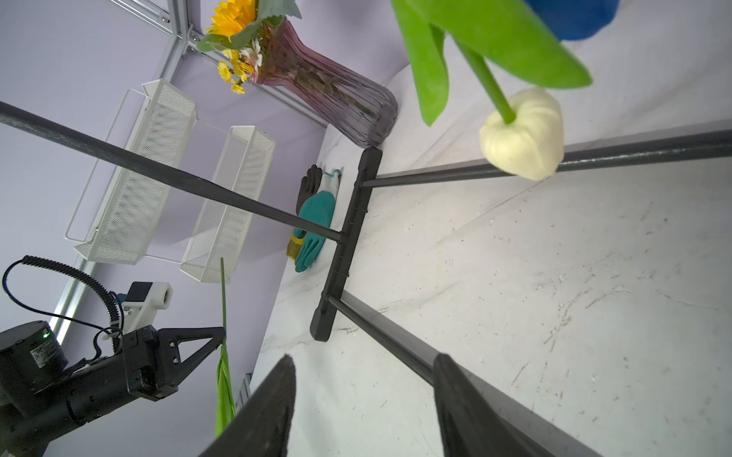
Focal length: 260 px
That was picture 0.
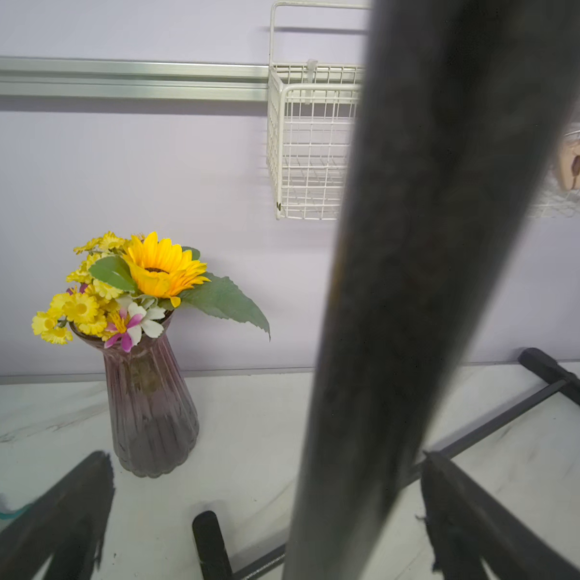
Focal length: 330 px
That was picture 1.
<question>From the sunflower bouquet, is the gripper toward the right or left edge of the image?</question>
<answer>right</answer>
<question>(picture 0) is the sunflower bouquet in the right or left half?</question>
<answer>left</answer>
